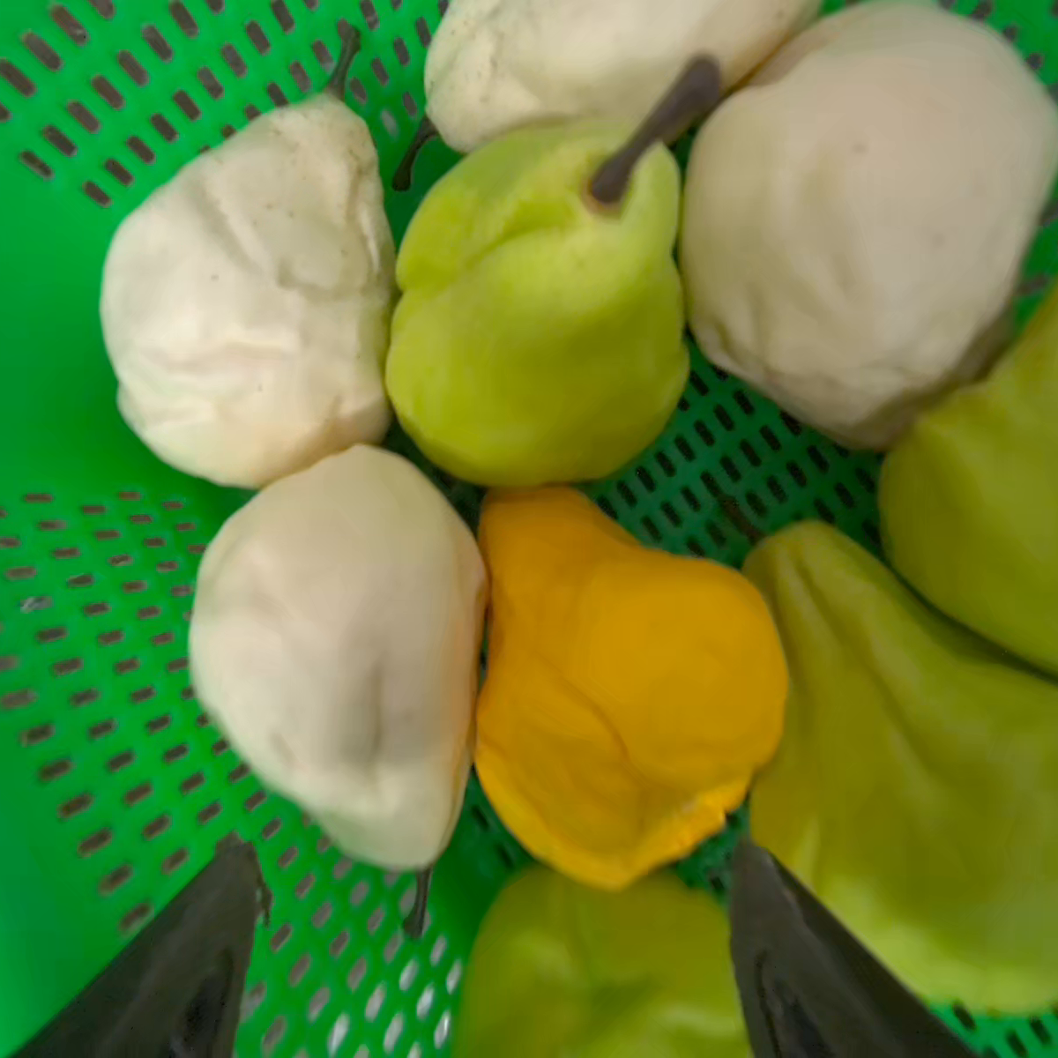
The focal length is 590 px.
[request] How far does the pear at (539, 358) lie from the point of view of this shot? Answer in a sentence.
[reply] The picture puts the pear at (539, 358) at a depth of 12cm.
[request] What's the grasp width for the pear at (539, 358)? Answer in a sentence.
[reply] From the image, the width of the pear at (539, 358) is estimated at 6cm.
